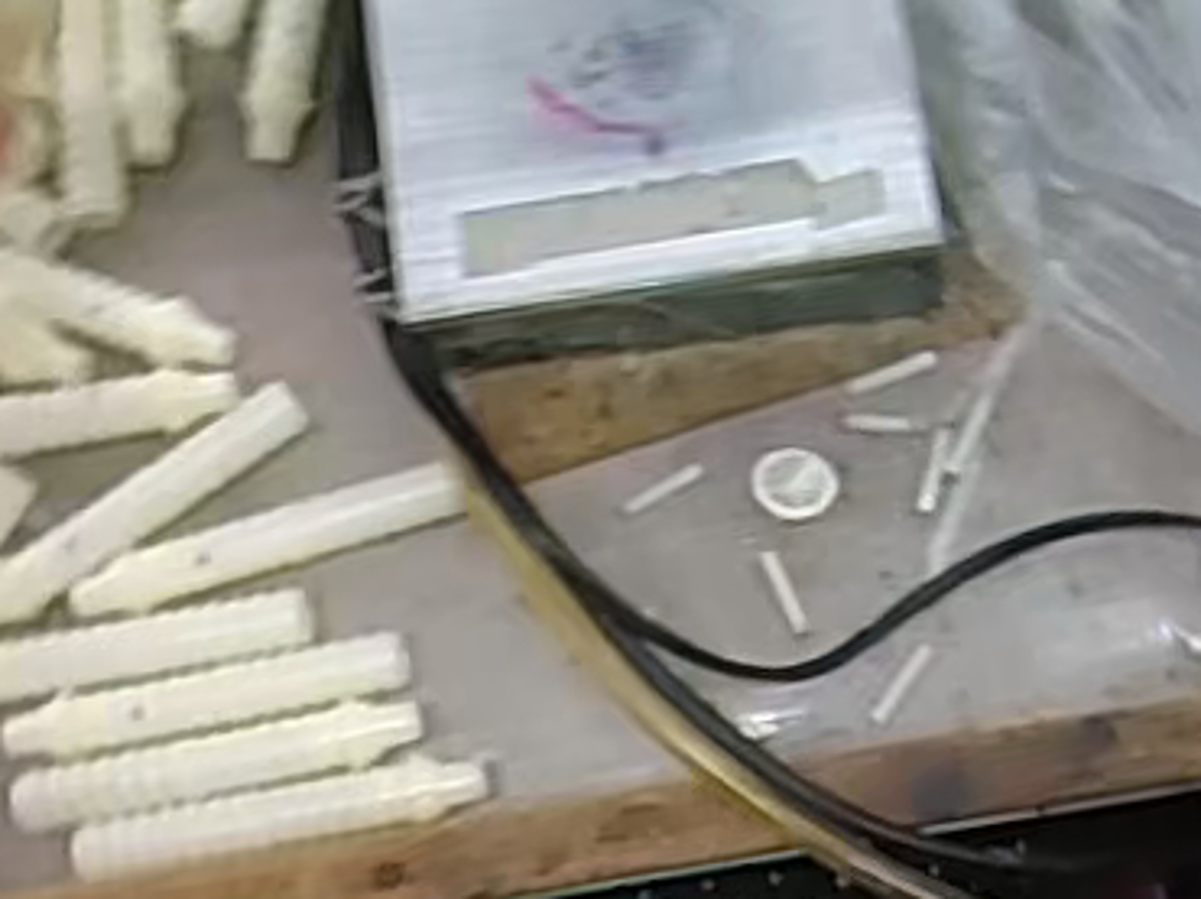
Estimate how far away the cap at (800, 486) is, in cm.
43.6
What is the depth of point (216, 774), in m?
0.417
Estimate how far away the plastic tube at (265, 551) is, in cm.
43.3
